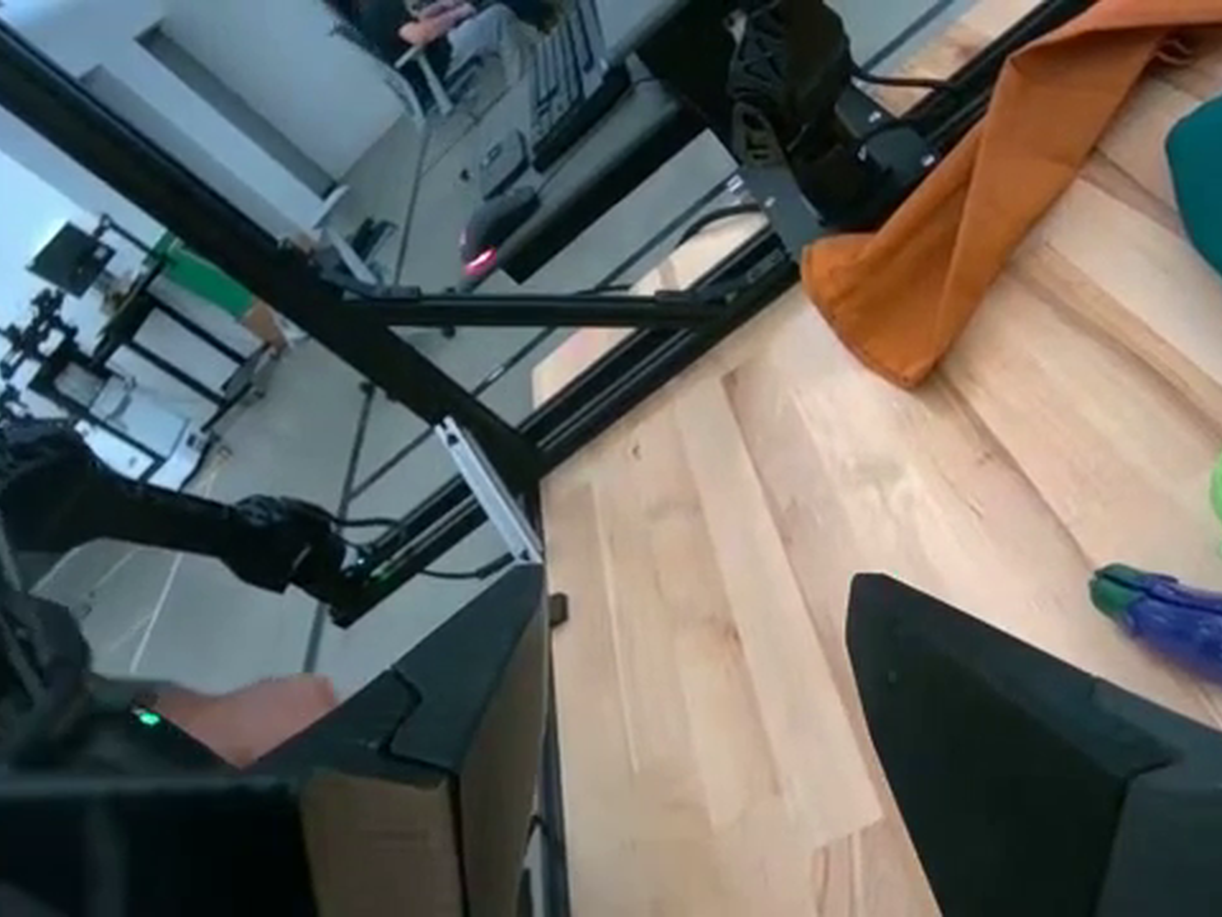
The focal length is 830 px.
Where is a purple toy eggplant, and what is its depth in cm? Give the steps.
Pixel: (1215, 632)
Edges: (1181, 662), (1201, 591)
Apparent size = sqrt((1201 - 1181)^2 + (662 - 591)^2) = 74 px
Real size ≈ 2.9 cm
Distance from the camera = focal length * real size / apparent size = 830 * 2.9 / 74 = 32.5 cm
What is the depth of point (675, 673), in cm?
52.1
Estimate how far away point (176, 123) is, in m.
4.966
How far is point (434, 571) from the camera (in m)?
0.886
